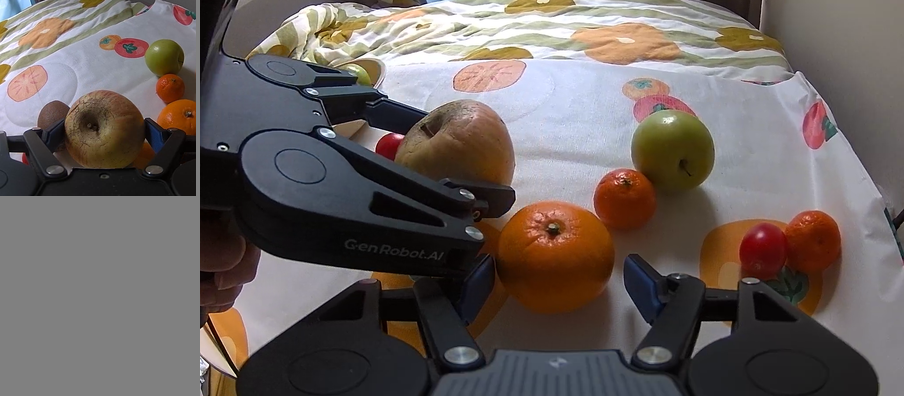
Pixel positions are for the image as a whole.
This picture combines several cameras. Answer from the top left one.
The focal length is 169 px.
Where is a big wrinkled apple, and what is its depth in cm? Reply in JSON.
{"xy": [104, 128], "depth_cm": 12.0}
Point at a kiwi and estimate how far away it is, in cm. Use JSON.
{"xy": [52, 113], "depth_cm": 17.8}
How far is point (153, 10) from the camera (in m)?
0.371
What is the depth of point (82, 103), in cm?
13.6
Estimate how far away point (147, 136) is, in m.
0.126
